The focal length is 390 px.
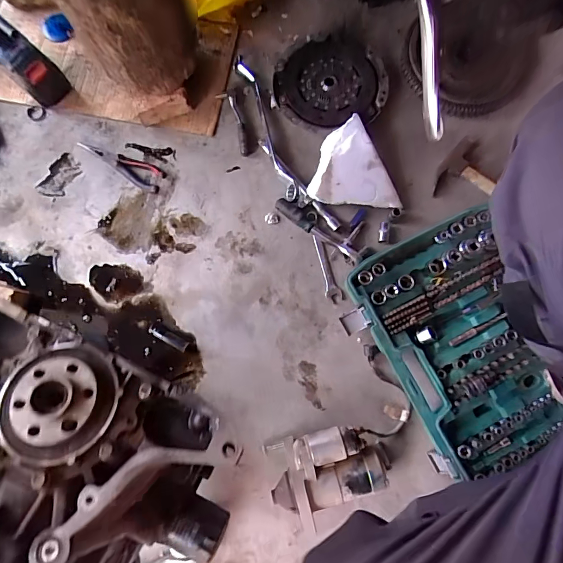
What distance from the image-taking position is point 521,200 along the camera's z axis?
400mm

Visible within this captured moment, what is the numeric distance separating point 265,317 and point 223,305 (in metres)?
0.085

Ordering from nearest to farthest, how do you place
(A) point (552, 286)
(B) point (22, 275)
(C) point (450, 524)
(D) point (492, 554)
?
(D) point (492, 554), (C) point (450, 524), (A) point (552, 286), (B) point (22, 275)

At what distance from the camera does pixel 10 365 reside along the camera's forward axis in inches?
14.05

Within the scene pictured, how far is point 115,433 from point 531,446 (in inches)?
26.57

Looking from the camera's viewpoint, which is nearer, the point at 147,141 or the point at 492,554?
the point at 492,554

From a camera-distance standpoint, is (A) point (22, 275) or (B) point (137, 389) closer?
(B) point (137, 389)

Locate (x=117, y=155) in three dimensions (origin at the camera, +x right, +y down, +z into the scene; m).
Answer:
(-0.335, -0.256, 0.790)

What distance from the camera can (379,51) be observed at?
84.4cm

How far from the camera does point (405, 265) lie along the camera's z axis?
2.408ft

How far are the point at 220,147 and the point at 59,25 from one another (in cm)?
44.2

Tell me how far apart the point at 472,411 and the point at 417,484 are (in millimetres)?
163

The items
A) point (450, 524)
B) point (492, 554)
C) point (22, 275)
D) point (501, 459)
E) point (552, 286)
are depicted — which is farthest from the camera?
point (22, 275)

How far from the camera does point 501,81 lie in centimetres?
78.7

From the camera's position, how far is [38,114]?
2.671 feet

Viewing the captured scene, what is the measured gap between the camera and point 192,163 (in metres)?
0.808

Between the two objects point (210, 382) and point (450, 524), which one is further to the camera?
point (210, 382)

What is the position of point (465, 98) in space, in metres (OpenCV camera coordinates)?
(0.373, -0.372, 0.788)

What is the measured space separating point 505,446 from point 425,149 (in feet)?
1.951

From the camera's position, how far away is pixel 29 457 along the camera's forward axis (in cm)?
30.6

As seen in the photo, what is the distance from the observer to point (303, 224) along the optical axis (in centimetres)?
75.6

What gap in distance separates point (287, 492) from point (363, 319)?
0.320 m

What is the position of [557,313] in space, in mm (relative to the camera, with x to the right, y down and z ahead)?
(306, 35, 430)
